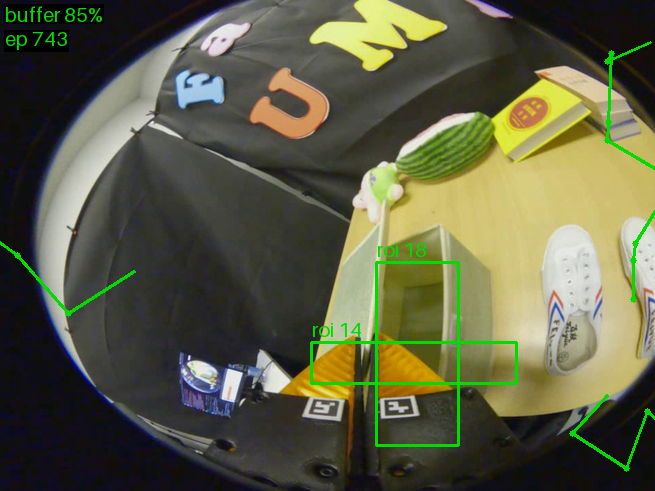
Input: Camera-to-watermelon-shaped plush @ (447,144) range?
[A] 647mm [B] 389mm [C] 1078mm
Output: B
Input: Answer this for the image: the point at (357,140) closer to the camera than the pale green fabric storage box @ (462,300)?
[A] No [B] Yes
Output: A
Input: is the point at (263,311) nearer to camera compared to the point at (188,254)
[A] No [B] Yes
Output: A
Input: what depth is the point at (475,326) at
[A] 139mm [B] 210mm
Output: B
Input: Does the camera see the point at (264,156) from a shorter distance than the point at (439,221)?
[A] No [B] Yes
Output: A
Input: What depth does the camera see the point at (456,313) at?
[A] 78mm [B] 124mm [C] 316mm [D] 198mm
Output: D
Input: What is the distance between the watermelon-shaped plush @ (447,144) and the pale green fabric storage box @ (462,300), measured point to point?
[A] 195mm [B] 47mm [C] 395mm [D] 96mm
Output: C
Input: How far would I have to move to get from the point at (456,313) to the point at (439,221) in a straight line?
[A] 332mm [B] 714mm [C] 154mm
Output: A
